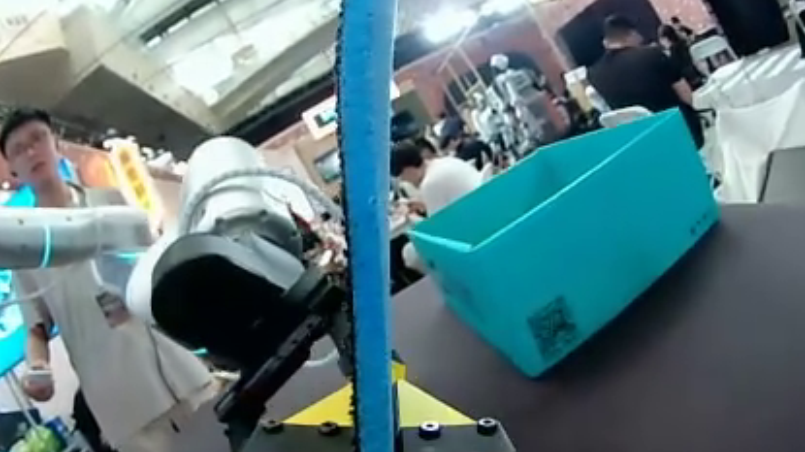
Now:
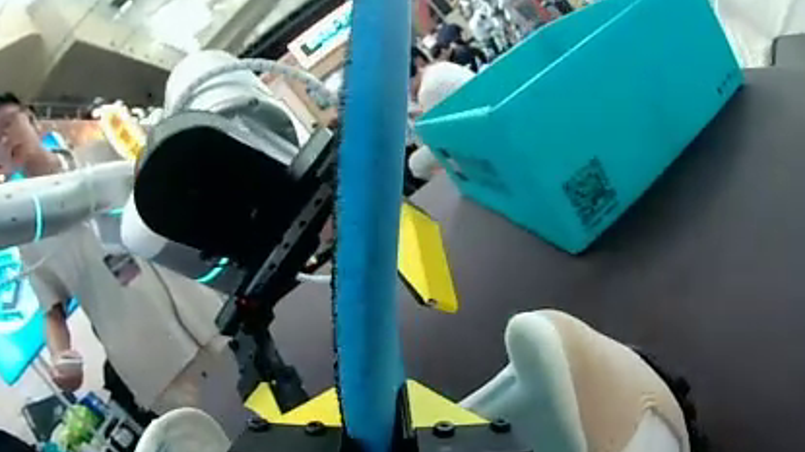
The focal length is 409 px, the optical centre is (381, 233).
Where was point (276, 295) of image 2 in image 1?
[268, 393]
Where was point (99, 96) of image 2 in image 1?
[114, 126]
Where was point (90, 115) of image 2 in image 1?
[101, 144]
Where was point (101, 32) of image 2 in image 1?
[127, 62]
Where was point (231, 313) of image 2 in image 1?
[229, 405]
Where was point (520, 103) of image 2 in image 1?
[498, 246]
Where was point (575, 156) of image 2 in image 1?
[542, 293]
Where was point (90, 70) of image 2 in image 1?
[109, 98]
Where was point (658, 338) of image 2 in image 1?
out of view
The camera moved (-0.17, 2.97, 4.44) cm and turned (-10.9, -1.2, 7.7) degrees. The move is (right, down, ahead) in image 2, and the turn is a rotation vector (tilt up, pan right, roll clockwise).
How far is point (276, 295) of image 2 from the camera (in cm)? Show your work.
Match in image 1: (268, 393)
Lens distortion: too large to triangulate
Estimated depth: about 23.1 cm
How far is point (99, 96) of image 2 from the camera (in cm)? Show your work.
Match in image 1: (114, 126)
Lens distortion: too large to triangulate
Estimated depth: about 504.0 cm
